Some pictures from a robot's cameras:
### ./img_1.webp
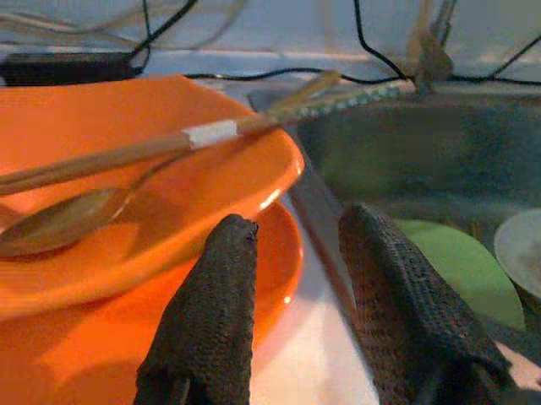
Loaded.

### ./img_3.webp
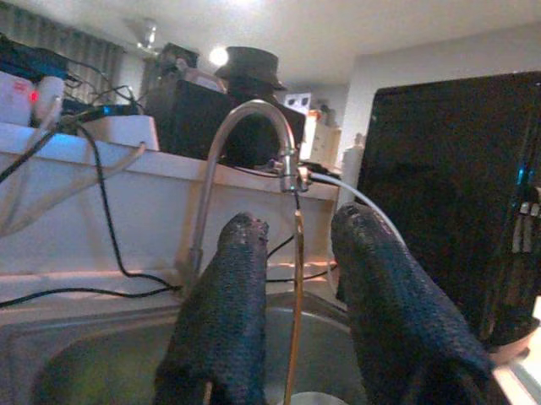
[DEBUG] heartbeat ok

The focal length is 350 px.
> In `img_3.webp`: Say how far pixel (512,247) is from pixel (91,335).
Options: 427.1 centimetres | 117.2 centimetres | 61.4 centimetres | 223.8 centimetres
61.4 centimetres
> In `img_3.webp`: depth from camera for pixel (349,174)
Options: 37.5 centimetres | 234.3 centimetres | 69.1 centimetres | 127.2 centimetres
69.1 centimetres
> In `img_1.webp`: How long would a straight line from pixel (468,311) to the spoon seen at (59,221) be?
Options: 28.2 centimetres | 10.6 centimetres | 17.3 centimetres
17.3 centimetres
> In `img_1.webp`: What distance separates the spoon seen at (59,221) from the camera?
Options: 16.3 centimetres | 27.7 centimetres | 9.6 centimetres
16.3 centimetres
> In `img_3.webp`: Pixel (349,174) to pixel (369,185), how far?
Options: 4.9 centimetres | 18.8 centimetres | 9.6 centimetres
4.9 centimetres
